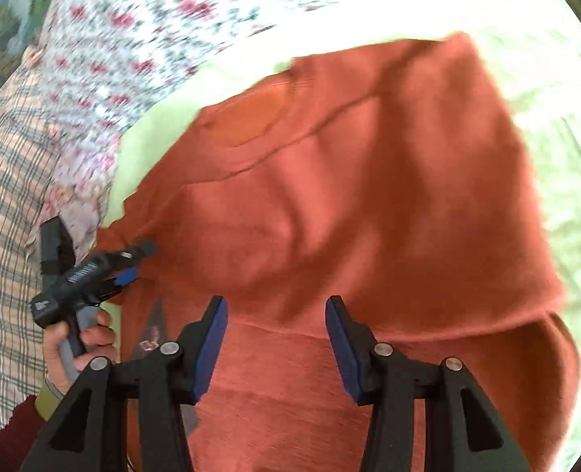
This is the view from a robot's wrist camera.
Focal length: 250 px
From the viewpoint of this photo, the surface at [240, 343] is 17.6 cm away.
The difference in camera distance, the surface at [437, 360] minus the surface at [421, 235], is -2.6 cm.
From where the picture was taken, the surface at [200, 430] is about 16.6 cm away.
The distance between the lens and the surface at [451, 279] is 11.1 cm.
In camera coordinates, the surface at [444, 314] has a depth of 10.7 cm.
